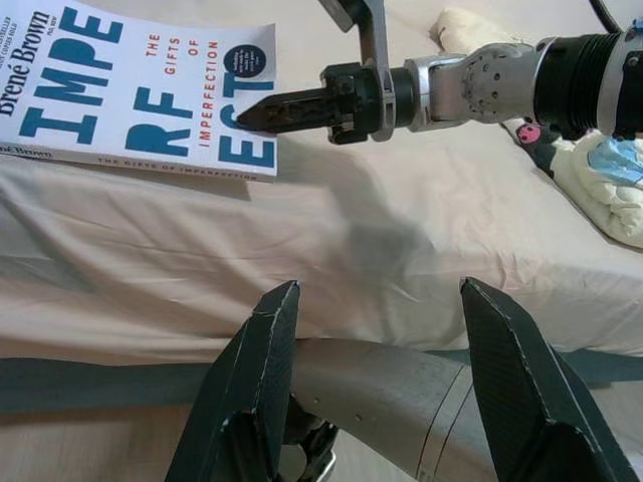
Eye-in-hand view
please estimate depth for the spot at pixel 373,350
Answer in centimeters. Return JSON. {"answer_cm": 34.9}
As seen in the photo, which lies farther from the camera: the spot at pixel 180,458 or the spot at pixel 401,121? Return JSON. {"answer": "spot at pixel 401,121"}
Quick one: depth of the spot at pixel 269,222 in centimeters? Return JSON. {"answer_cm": 30.6}
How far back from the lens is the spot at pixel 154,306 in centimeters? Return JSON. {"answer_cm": 30.4}
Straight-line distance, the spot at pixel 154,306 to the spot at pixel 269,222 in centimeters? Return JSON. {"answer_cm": 10.6}
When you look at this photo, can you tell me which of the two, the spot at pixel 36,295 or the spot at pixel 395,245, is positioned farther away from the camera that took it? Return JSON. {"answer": "spot at pixel 395,245"}
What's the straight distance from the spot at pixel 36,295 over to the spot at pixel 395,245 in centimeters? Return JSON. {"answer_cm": 27.6}
